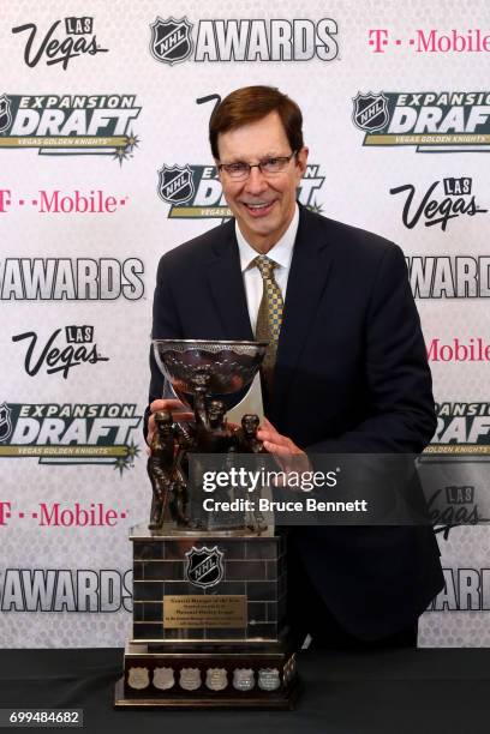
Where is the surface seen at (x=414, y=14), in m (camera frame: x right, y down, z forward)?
(0.53, -1.09, 3.26)

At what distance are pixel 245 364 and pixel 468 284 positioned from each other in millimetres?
1924

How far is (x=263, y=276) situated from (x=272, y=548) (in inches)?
33.5

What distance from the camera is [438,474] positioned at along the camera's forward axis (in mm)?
1457

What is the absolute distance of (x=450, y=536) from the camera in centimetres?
334

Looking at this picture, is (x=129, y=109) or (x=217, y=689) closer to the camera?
(x=217, y=689)

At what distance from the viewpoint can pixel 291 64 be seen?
3.30 meters

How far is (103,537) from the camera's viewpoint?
3.35 meters

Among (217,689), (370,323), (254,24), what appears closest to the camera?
(217,689)

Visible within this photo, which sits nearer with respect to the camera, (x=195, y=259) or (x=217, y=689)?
(x=217, y=689)

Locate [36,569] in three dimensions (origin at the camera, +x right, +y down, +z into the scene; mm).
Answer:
(-665, 646, 3354)

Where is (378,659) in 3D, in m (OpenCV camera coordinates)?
(0.21, 0.45, 1.63)

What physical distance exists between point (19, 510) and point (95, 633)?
1.52 feet

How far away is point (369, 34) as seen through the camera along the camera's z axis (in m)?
3.28

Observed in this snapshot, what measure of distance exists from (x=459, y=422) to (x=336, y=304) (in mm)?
1310

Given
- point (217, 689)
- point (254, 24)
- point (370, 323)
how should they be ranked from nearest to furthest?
point (217, 689) < point (370, 323) < point (254, 24)

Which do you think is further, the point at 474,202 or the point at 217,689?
the point at 474,202

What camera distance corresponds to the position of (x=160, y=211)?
332 cm

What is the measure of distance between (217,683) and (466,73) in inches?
95.2

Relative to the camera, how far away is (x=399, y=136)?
329 centimetres

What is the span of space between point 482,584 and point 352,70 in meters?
1.67

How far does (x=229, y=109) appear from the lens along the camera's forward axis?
6.91 feet

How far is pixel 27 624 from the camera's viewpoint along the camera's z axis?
336cm
